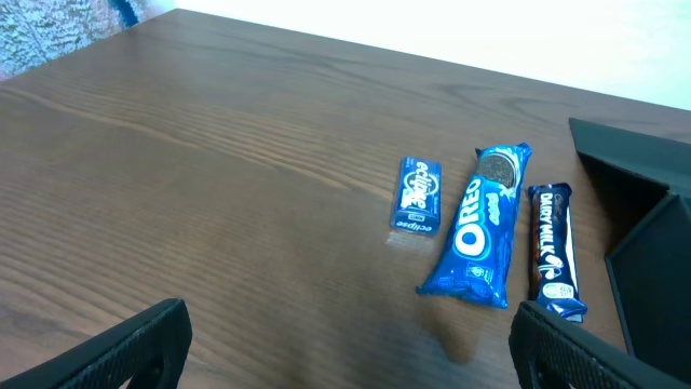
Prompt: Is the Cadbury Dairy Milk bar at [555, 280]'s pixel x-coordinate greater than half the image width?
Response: yes

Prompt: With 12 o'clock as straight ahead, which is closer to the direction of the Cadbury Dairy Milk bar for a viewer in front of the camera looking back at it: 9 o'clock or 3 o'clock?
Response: 9 o'clock

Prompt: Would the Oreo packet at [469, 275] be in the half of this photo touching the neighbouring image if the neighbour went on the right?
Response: yes

